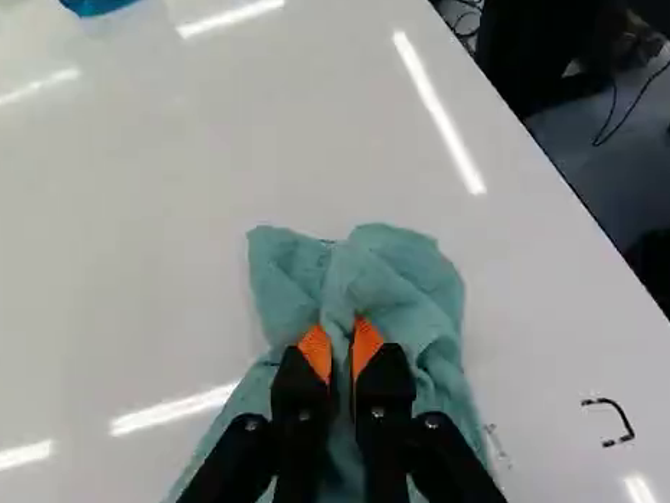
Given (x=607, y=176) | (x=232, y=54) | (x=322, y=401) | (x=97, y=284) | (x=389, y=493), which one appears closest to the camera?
(x=389, y=493)

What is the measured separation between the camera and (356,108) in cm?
30.7

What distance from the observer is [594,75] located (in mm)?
1259

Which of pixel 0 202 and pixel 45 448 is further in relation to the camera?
pixel 0 202

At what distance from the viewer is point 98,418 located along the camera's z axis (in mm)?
214

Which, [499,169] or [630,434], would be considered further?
[499,169]

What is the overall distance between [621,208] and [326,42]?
1142 millimetres

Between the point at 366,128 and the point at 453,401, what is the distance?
8.64 inches

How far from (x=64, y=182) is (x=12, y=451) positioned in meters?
0.220

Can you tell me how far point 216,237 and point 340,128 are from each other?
0.448 feet

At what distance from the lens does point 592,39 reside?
48.84 inches

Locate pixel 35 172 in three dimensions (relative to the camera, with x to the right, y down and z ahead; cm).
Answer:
(-27.9, -7.3, 32.5)

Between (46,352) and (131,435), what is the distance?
0.096m

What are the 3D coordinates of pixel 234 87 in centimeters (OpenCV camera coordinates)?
(-9.6, -15.6, 34.1)

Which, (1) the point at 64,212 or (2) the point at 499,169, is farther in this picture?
(1) the point at 64,212

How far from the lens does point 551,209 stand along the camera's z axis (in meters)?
0.238

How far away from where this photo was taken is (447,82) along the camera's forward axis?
0.306 meters

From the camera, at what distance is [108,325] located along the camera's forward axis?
9.58 inches

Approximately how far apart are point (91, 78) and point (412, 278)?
407 millimetres

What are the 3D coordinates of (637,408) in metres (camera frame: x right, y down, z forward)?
(0.165, 0.086, 0.176)

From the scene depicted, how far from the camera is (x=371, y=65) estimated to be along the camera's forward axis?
32.9 cm

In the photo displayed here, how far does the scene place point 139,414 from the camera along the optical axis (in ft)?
0.695

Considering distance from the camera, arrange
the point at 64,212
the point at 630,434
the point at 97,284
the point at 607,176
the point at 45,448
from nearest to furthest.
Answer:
the point at 630,434
the point at 45,448
the point at 97,284
the point at 64,212
the point at 607,176
